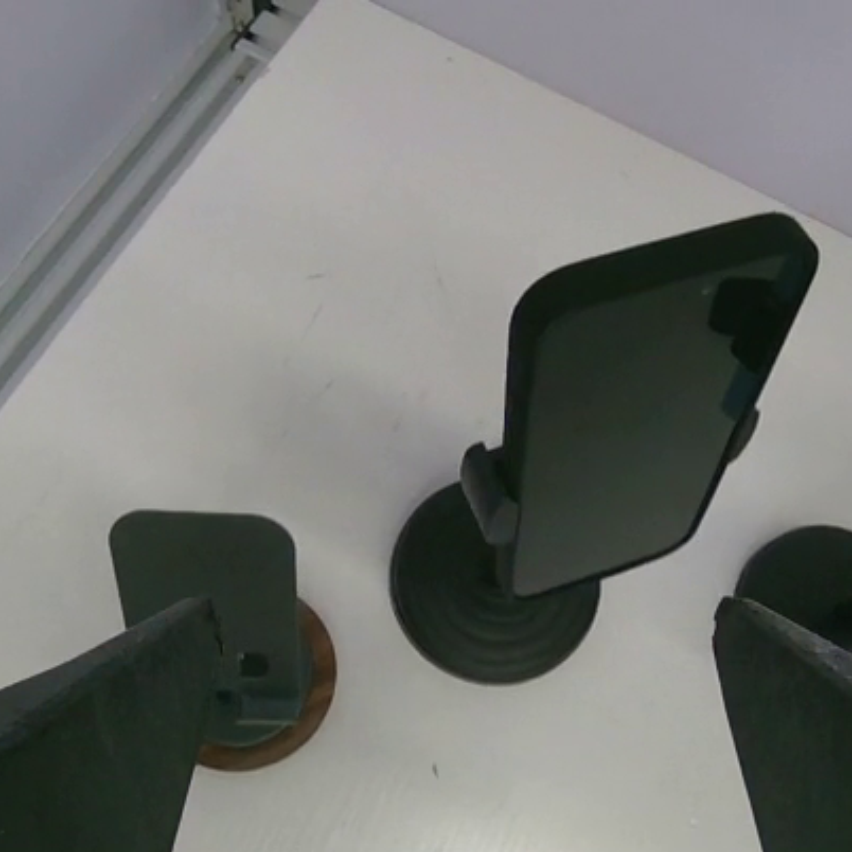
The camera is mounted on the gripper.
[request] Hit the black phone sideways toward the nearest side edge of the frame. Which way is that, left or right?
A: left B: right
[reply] B: right
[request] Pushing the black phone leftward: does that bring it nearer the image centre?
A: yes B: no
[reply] A: yes
